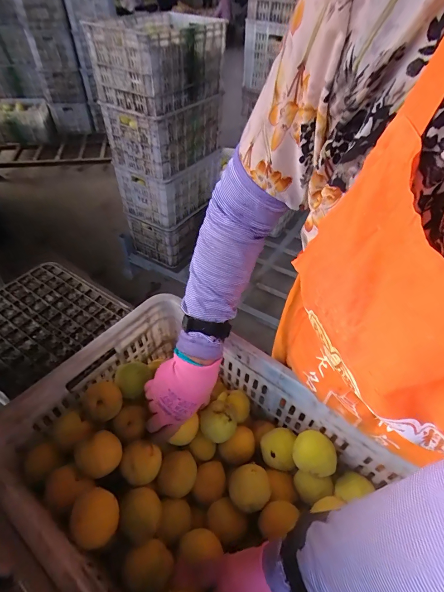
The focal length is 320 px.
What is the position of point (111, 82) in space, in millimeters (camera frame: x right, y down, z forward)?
(-458, -884, 1326)

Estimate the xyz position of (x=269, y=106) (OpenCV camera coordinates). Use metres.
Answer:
(0.043, -0.172, 0.290)

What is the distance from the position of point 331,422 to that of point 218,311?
23.1 cm

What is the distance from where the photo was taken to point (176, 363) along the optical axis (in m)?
0.47

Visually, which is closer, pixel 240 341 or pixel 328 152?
pixel 328 152

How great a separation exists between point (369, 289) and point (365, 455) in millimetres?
326

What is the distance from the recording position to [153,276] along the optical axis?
2.09m

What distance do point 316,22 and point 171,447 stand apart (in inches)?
20.86

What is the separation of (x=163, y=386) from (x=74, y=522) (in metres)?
0.19

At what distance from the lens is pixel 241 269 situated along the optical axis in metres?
0.42

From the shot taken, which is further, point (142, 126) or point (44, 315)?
point (142, 126)

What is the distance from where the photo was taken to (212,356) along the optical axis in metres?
0.44

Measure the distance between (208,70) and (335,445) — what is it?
61.70 inches

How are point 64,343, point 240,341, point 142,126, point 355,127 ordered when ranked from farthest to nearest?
point 142,126 > point 64,343 > point 240,341 > point 355,127

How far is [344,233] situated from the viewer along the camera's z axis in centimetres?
25.2

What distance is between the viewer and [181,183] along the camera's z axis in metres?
1.61

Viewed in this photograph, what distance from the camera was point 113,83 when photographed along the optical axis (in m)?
1.32

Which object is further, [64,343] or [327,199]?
[64,343]

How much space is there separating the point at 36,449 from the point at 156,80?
1290 mm

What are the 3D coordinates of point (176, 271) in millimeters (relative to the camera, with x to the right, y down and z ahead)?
(-263, -139, 1867)

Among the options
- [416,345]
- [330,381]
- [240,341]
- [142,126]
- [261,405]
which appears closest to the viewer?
[416,345]

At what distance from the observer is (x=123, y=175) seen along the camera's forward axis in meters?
1.61

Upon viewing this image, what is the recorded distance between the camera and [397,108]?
7.81 inches
